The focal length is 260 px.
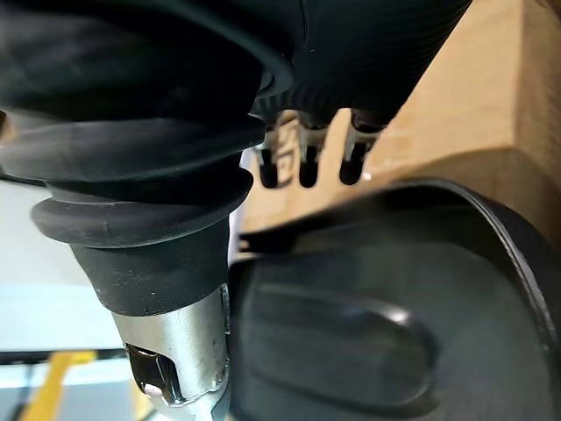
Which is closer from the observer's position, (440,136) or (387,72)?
(387,72)

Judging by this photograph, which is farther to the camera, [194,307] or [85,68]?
[194,307]

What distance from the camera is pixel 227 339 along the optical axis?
0.273ft

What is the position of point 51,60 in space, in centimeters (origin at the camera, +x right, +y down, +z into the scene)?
(-3.5, -2.5, 4.0)

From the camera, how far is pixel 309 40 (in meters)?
0.058

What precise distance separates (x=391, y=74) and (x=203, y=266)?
0.070 m

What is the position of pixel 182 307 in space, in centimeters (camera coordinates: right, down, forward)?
(-2.4, 2.1, 6.5)

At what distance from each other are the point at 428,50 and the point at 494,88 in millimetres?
112

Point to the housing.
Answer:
(378, 324)

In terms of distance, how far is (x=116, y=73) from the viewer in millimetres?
41

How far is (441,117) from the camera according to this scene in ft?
0.533

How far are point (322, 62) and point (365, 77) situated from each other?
0.047 ft

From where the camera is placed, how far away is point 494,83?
0.141 meters

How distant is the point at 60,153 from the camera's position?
0.046 m

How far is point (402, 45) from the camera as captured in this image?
0.200 ft

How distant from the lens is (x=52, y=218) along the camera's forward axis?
0.051 metres

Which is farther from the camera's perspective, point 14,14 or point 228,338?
point 228,338
